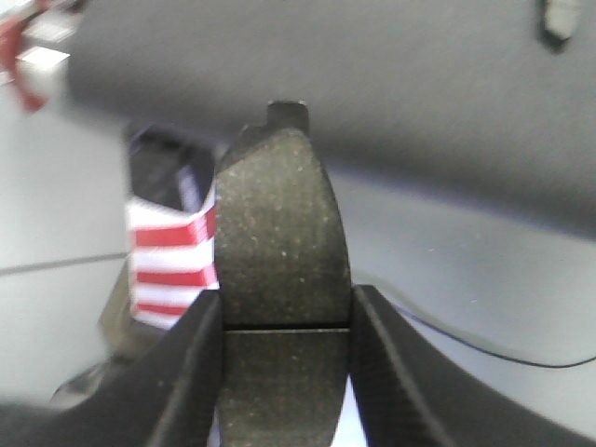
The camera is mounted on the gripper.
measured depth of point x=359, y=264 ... 46.7 inches.
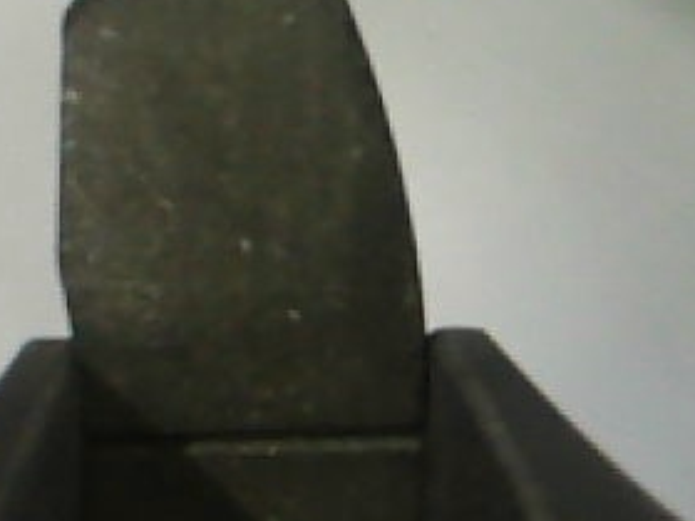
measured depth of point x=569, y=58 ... 53.8 inches.
